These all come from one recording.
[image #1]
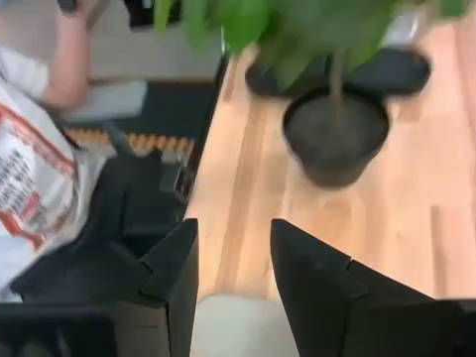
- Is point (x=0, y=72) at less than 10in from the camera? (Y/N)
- N
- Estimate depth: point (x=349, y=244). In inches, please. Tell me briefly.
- Roughly 16.3in.
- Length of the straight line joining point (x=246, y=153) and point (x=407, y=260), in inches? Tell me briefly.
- Around 10.2in.
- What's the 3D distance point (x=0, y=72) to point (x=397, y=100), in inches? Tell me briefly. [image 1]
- Around 27.1in, point to point.
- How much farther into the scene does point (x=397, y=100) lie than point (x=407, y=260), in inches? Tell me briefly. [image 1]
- It's 4.3in farther away.
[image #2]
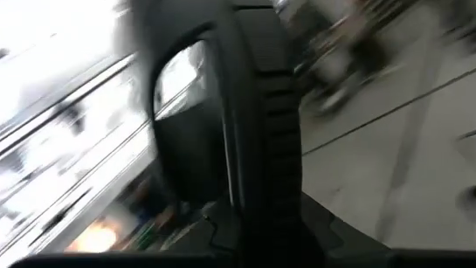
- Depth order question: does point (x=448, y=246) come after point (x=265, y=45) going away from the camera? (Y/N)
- Y
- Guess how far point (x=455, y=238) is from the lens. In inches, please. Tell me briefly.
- About 61.1in from the camera.
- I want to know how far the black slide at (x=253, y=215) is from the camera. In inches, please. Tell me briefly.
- 2.9in, roughly.
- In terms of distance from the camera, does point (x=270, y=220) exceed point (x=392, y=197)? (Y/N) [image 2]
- N
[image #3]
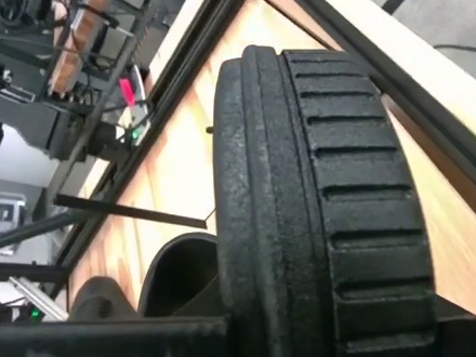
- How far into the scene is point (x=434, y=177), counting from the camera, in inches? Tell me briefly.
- Estimated at 8.1in.
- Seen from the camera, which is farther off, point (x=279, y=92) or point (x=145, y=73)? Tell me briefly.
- It would be point (x=145, y=73).
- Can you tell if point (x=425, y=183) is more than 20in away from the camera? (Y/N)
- N
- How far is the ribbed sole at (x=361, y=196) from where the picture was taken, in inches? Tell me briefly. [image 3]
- Looks like 2.2in.
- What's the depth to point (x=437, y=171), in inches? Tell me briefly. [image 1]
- Close to 17.1in.
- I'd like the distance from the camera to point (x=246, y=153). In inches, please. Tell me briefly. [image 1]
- Approximately 20.2in.
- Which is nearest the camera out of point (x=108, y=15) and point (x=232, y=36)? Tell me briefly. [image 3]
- Point (x=232, y=36) is the nearer one.
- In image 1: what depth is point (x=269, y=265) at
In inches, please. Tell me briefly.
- The camera is 16.6in from point (x=269, y=265).
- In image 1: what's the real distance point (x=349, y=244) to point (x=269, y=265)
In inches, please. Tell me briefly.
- About 4.1in apart.
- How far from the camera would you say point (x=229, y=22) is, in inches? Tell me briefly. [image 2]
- 3.1in from the camera.
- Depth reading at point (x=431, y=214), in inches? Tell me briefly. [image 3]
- Approximately 8.0in.
